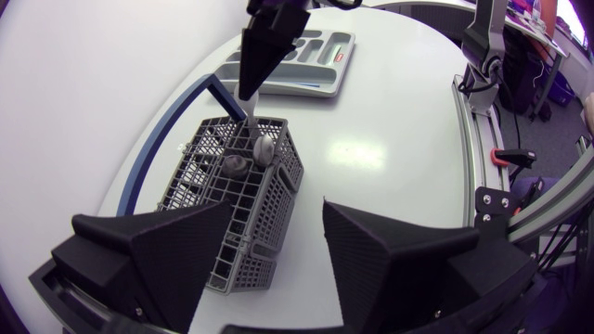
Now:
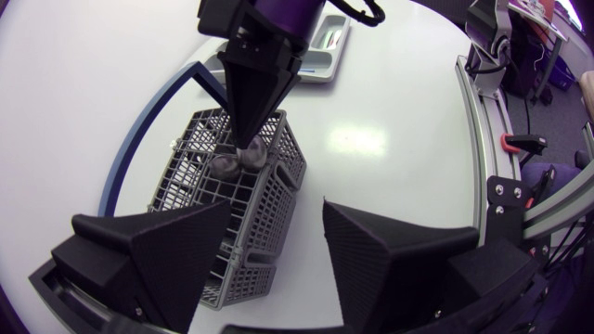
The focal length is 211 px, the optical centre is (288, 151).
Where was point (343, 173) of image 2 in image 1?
[343, 181]
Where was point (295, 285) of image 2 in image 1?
[295, 281]
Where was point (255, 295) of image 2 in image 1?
[258, 287]
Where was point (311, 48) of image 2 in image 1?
[317, 64]
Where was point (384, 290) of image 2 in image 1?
on the gripper
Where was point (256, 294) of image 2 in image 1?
[259, 286]
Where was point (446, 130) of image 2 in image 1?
[439, 144]
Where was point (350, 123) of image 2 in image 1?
[350, 136]
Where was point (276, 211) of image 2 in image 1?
[277, 209]
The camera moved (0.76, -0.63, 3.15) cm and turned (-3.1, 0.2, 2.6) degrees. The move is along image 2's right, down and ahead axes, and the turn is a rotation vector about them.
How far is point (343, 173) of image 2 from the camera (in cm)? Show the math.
In image 1: (343, 181)
Lens distortion: small
Corrected for the turn = (343, 181) rotated by (3.1, -0.2, -2.6) degrees = (343, 167)
Shift in y = 167 - 173 = -6 px, too small to triangulate
Depth ≈ 30.0 cm
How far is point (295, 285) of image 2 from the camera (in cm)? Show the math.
In image 1: (295, 281)
Lens distortion: too large to triangulate
Depth ≈ 23.8 cm
